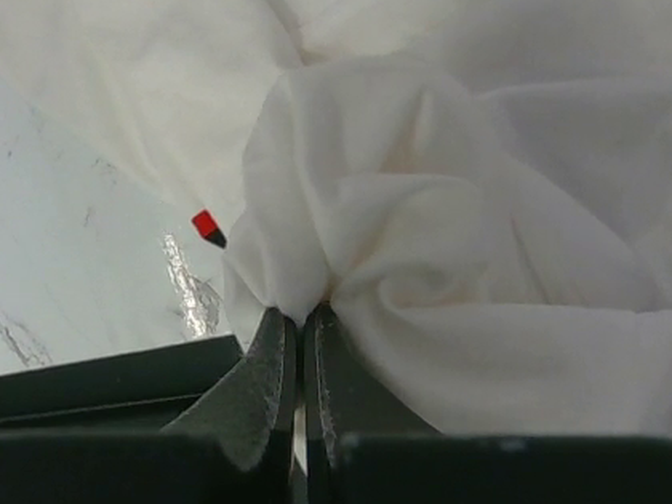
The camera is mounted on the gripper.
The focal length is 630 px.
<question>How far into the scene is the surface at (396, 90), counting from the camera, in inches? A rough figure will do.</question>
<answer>6 inches.</answer>
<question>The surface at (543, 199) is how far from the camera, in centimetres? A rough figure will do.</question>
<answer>18 centimetres.</answer>
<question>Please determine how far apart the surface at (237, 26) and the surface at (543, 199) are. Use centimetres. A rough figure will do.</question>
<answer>16 centimetres.</answer>
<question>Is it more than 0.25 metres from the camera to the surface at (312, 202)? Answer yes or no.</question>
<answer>No.</answer>
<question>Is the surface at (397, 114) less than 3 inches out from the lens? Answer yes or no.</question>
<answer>No.</answer>
